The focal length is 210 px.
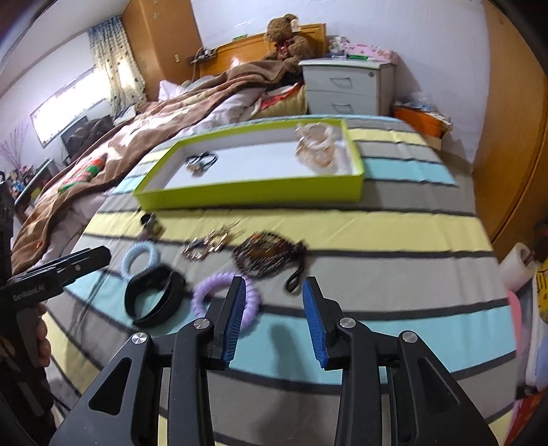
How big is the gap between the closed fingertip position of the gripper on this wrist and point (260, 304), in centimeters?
2.7

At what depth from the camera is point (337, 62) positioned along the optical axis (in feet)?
2.27

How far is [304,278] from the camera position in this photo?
0.15 metres

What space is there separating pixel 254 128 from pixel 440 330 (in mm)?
336

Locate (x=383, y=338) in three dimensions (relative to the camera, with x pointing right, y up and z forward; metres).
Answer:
(0.045, -0.044, 0.069)

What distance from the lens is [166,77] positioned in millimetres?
1485

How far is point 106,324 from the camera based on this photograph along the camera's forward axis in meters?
0.15

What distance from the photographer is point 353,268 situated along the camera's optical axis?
0.15 meters

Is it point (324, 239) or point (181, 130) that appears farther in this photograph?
point (181, 130)

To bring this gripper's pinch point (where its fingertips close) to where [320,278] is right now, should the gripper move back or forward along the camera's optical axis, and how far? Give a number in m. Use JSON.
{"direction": "forward", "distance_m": 0.024}

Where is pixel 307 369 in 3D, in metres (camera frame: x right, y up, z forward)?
(0.022, -0.087, 0.111)

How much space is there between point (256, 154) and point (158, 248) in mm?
185

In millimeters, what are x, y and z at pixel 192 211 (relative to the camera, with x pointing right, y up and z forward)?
(-94, 22, 233)

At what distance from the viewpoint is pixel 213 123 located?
2.140 ft

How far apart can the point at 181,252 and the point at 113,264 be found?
106 millimetres

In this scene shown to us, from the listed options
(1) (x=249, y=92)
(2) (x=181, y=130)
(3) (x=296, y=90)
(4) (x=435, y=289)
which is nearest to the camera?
(4) (x=435, y=289)

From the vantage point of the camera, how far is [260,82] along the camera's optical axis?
0.85 metres

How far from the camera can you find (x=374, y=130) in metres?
0.30

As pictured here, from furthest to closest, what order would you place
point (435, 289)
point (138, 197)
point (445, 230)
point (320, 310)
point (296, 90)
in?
point (296, 90)
point (138, 197)
point (445, 230)
point (435, 289)
point (320, 310)

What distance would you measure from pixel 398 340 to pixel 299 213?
15.1 centimetres

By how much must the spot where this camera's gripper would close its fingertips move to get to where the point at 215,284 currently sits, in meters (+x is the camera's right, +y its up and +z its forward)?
(-0.046, -0.007, 0.032)

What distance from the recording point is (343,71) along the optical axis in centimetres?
70.9

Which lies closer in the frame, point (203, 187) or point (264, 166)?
point (203, 187)

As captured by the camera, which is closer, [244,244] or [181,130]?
[244,244]

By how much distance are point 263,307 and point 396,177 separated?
203 millimetres

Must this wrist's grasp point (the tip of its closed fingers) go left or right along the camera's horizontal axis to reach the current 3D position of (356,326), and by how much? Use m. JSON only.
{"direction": "right", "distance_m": 0.032}

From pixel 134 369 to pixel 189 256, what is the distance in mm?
147
